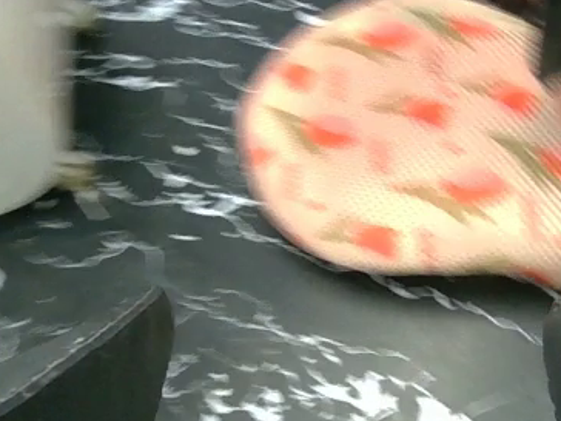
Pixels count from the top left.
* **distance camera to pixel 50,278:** 16 inches
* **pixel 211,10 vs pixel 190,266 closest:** Pixel 190,266
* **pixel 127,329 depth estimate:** 5 inches
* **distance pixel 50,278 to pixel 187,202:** 3 inches
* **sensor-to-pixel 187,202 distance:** 16 inches
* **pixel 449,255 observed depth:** 12 inches
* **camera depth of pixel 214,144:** 16 inches
